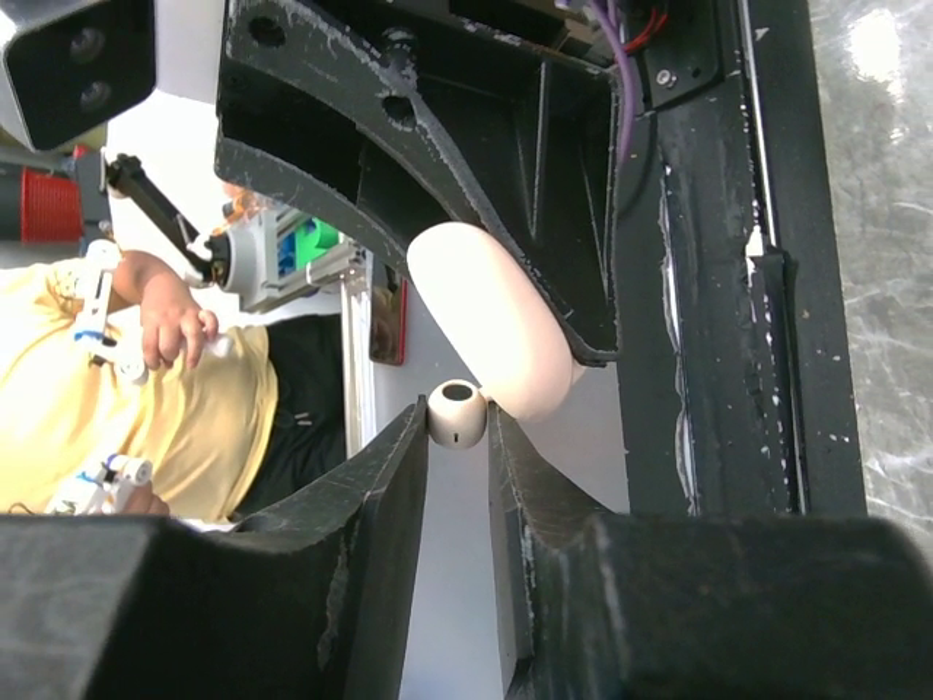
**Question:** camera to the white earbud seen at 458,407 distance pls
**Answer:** 13.8 centimetres

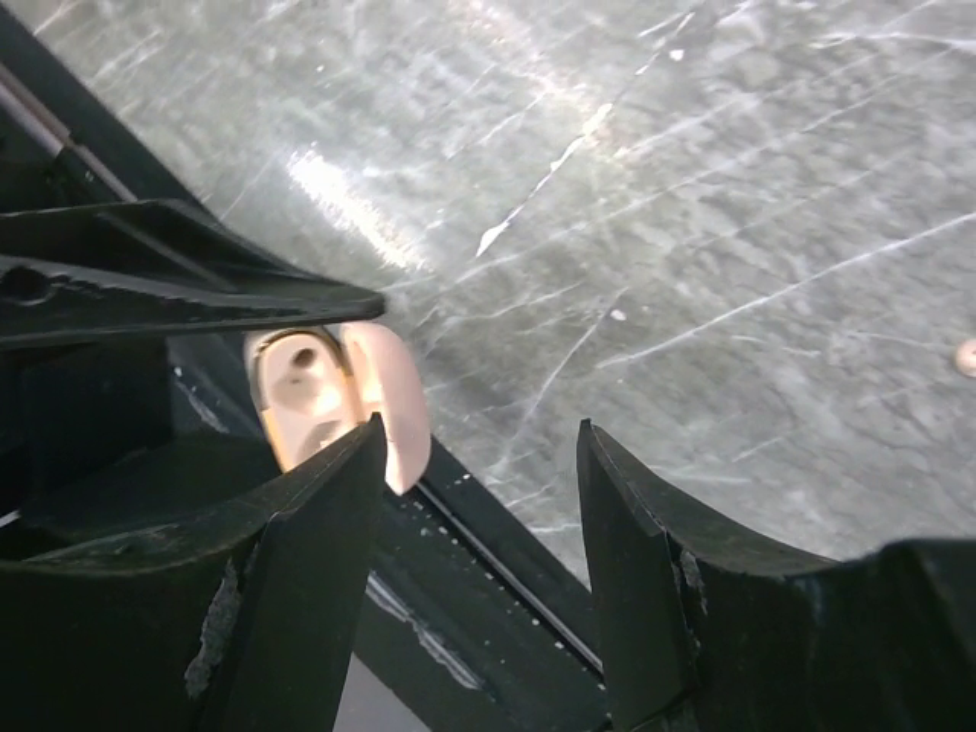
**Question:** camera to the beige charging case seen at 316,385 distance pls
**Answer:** 16.0 centimetres

